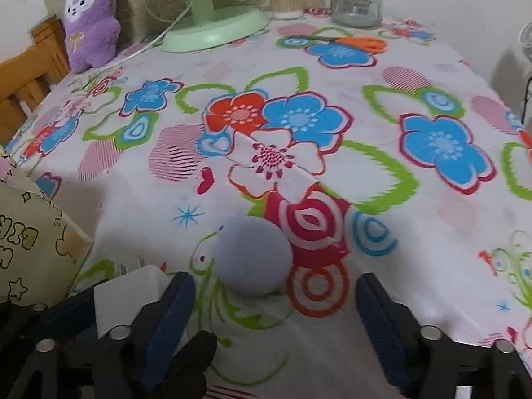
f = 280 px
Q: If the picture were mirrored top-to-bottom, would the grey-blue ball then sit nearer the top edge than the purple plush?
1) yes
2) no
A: 1
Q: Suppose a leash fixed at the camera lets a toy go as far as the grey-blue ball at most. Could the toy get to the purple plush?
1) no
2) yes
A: 1
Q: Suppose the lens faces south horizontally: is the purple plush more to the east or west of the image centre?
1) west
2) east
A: 2
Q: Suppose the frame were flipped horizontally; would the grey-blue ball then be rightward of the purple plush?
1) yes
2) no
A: 2
